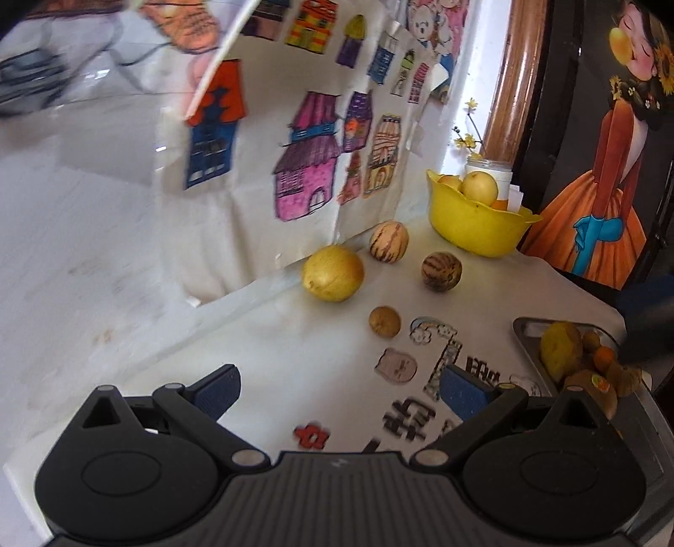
what is distance of the spot at pixel (194,319) to the camera
(Unit: cm) Answer in a sentence.
I'd say 21.8 cm.
Which is at less depth: the spot at pixel (245,244) or the spot at pixel (158,308)? Tell me briefly.
The spot at pixel (158,308), it seems.
Distance of the spot at pixel (481,399) from the lens? (Unit: cm) Tell me briefly.
9.8 cm, roughly.
What is the depth value of the spot at pixel (318,345)? (Unit: cm) Answer in a sentence.
I'd say 24.9 cm.
i need the depth for the spot at pixel (553,321)
(Unit: cm) Answer in a sentence.
That's 33.4 cm.
how far between the spot at pixel (245,244) and the spot at pixel (553,321)
(Unit: cm) Tell me briefly.
approx 37.0 cm
